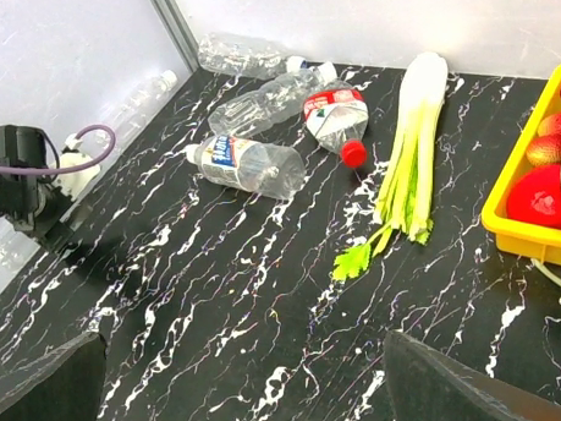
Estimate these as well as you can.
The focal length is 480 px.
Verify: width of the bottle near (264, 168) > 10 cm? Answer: no
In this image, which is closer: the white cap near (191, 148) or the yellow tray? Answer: yellow tray
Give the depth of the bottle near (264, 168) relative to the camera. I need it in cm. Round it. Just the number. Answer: 64
